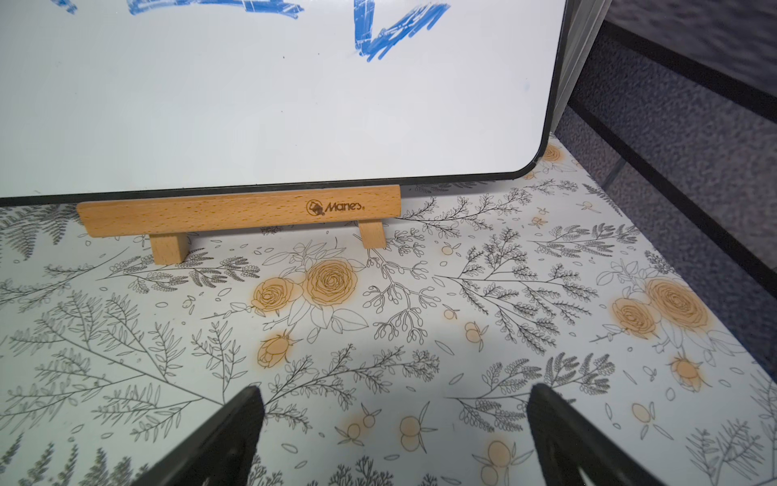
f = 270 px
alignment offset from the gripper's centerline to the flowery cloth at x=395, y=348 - Right: 1 millimetre, down: 43 millimetres
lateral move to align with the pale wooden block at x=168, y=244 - Left: 164 millimetres
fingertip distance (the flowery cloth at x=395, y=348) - 77 millimetres
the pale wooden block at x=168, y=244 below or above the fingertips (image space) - Above
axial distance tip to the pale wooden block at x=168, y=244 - 112 millimetres
